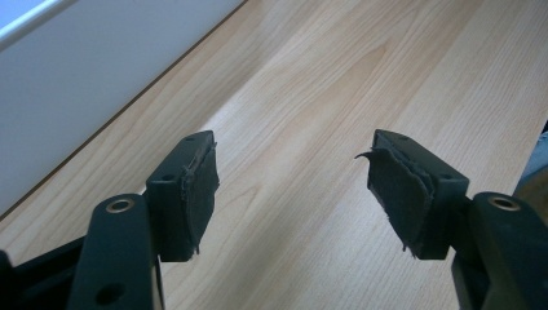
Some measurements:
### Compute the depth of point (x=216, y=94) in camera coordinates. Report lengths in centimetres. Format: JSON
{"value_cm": 18.3}

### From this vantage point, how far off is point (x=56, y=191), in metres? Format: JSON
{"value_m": 0.153}

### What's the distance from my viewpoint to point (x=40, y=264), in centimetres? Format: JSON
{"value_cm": 6.3}

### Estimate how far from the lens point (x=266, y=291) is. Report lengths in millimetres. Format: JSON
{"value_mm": 143}

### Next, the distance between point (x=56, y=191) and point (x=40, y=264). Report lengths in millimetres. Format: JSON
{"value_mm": 113}

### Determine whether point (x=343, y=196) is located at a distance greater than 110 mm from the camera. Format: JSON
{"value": true}

